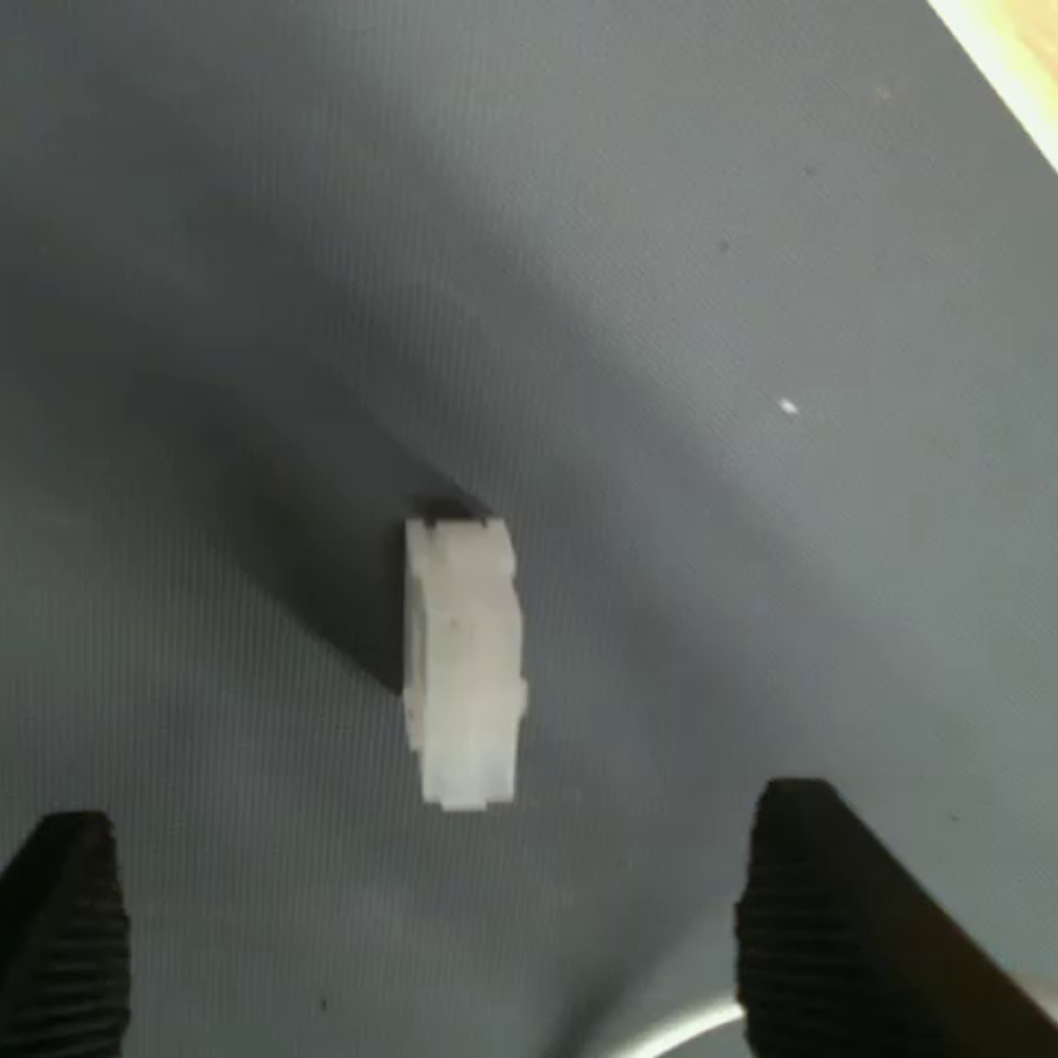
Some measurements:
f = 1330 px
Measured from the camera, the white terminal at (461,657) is 13.7cm away.
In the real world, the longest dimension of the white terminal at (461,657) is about 3.3cm.
